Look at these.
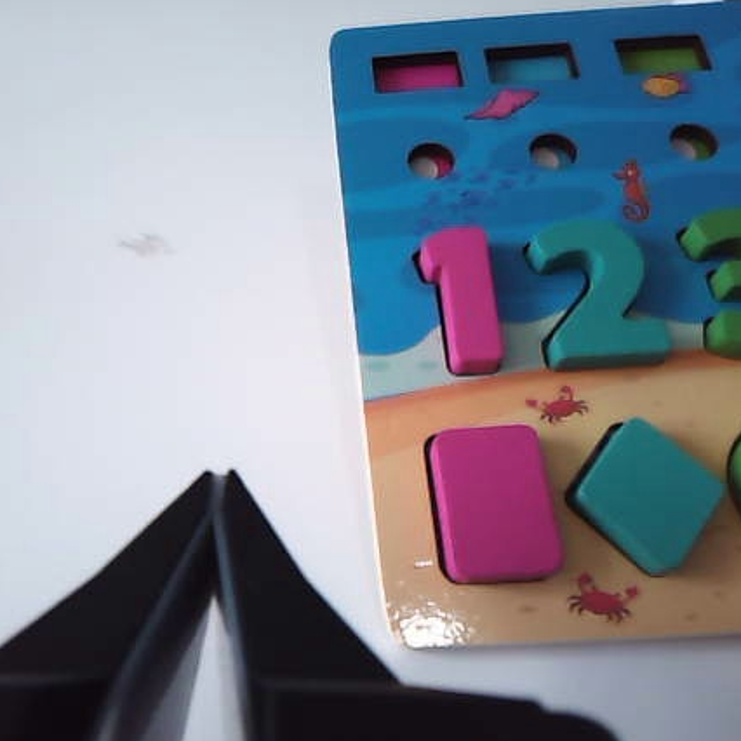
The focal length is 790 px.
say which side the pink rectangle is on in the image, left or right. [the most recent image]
right
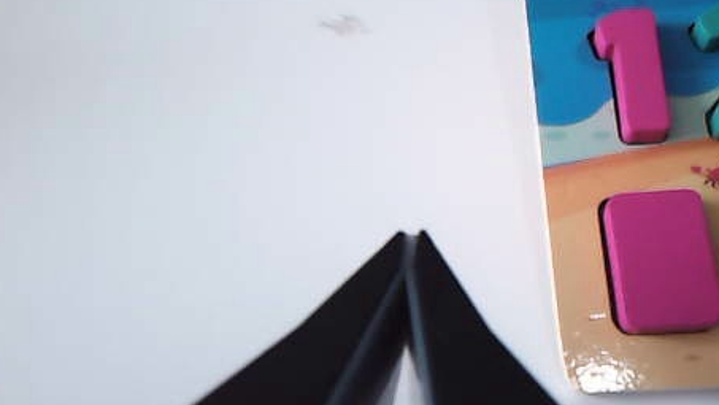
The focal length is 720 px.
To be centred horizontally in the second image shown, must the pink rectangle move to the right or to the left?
left
